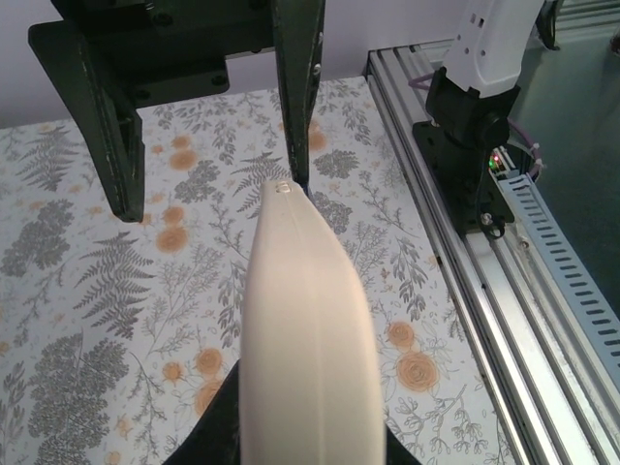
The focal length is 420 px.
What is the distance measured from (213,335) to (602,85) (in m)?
0.684

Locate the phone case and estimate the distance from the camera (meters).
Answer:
(311,329), 0.064 meters

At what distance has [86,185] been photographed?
1.950 feet

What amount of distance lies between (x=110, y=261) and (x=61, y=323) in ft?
0.301

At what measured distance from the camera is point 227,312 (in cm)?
46.8

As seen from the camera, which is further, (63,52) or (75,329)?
(75,329)

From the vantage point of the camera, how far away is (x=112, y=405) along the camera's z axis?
41.1 centimetres

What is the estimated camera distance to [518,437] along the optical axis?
0.387 m

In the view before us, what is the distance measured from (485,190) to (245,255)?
308mm

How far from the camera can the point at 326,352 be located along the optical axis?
0.205ft

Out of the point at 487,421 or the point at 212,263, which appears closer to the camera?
the point at 487,421

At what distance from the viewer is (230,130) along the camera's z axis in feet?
2.142

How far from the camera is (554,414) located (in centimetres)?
39.4

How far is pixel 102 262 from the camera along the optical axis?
51.4 cm

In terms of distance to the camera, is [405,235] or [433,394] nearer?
[433,394]

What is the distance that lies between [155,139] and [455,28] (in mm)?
562

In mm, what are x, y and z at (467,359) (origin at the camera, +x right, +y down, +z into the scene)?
(157, 128, 430)

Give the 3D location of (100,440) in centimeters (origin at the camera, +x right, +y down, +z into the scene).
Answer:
(-20.4, 20.2, 39.1)
